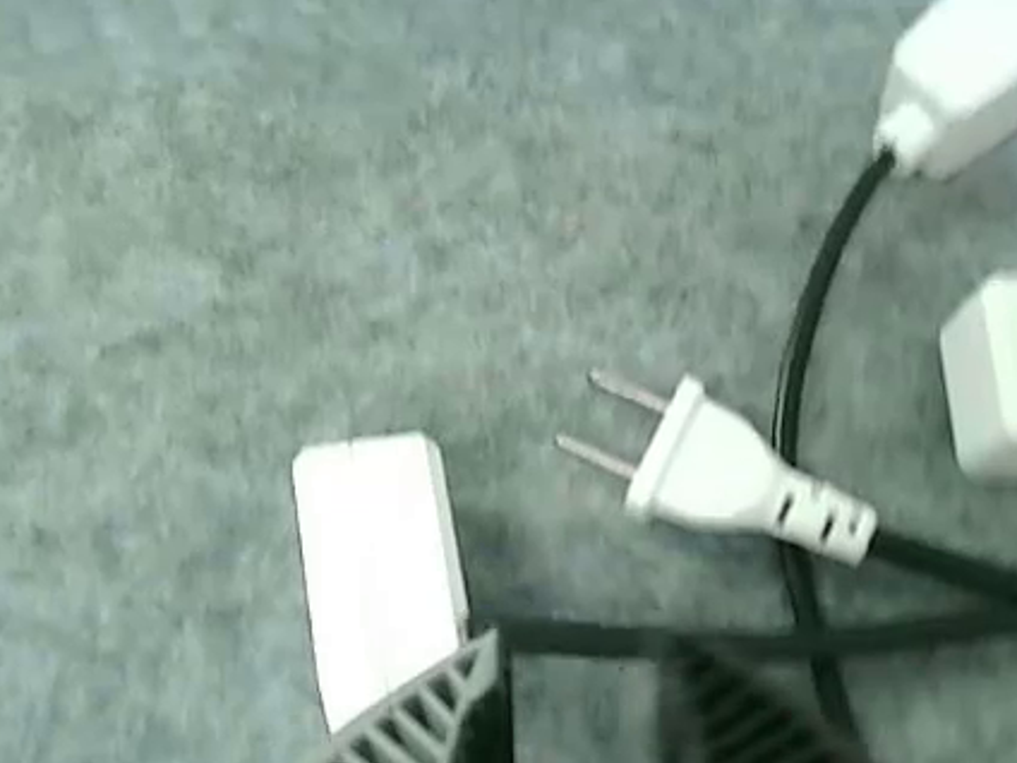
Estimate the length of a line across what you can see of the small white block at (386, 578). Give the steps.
Actual size ≈ 2.1 cm
Endpoints: (307, 589), (461, 568)
Apparent size = √((461 − 307)² + (589 − 568)²) = 155 px
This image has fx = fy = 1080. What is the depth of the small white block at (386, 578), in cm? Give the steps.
Distance from the camera = focal length × actual size / apparent size = 1080 × 2.1 / 155 = 14.6 cm
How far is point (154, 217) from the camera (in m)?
0.20
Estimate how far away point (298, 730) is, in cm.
17.2
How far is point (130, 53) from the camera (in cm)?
21.3
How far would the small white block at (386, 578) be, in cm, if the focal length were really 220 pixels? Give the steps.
Distance from the camera = focal length × actual size / apparent size = 220 × 2.1 / 155 = 3.0 cm
